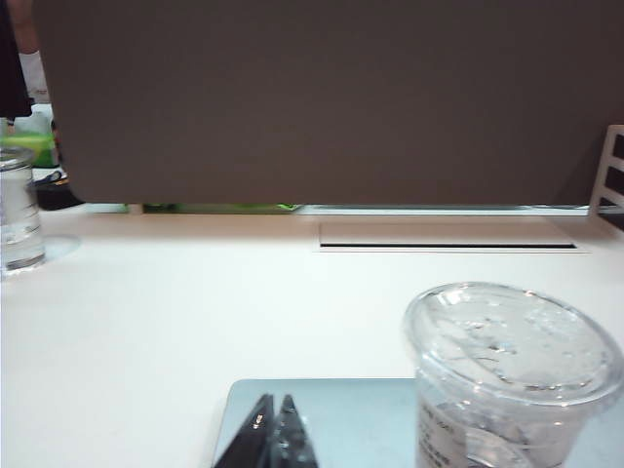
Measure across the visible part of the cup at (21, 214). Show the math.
Real size: about 15.2 cm
Edge pixels: (20, 147), (23, 268)
Size in the image = sqrt((23 - 20)^2 + (268 - 147)^2) = 121 px
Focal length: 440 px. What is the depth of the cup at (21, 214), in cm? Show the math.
Distance = focal length * real size / size in the image = 440 * 15.2 / 121 = 55.3 cm
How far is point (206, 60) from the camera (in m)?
0.645
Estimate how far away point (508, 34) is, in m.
0.633
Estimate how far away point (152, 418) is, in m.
0.340
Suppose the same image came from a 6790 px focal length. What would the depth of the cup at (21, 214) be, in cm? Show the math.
Distance = focal length * real size / size in the image = 6790 * 15.2 / 121 = 853.0 cm
